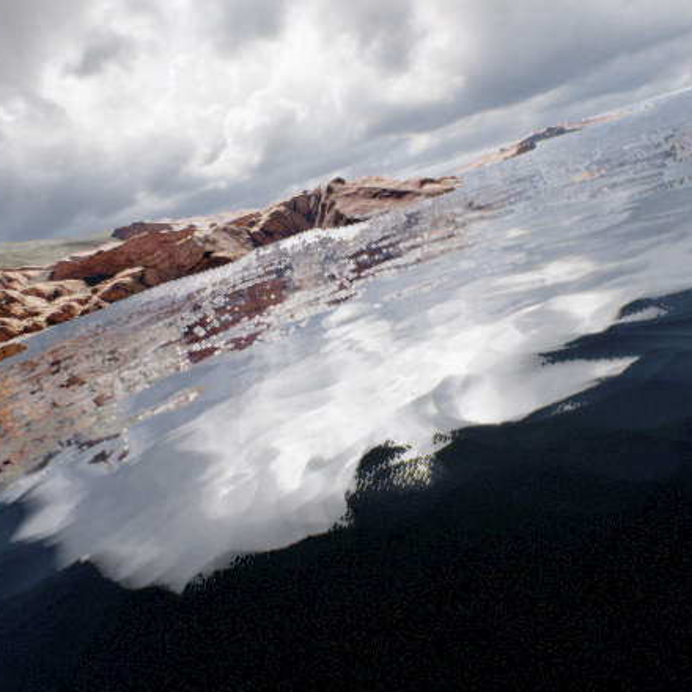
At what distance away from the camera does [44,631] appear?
12.8 m

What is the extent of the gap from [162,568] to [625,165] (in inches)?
2888

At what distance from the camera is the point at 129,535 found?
630 inches

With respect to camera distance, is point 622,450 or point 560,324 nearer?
point 622,450

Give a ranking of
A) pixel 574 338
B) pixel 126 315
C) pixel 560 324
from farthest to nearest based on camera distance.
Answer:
pixel 126 315 → pixel 560 324 → pixel 574 338

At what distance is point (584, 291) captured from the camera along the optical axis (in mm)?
25954

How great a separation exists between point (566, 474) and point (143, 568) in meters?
11.8

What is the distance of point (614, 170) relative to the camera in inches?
2606

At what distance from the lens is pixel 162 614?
40.5 ft

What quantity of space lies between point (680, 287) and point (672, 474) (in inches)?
548

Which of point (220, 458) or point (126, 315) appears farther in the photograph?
point (126, 315)

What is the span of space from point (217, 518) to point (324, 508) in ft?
11.8

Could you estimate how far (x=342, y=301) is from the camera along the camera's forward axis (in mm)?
39652

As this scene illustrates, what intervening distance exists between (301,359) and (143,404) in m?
9.62

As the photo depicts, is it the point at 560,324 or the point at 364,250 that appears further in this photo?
the point at 364,250

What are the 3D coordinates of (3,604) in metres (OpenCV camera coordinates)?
(-10.07, 7.58, 14.26)

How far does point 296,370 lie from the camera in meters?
27.0

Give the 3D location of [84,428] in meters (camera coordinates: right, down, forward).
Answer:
(-14.89, 4.66, 27.52)

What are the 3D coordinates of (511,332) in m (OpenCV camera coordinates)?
(7.39, -0.64, 23.49)

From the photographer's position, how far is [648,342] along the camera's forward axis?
1909cm

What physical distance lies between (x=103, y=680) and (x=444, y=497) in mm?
9032

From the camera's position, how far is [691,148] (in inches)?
2531

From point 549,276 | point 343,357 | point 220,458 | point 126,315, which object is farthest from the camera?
point 126,315
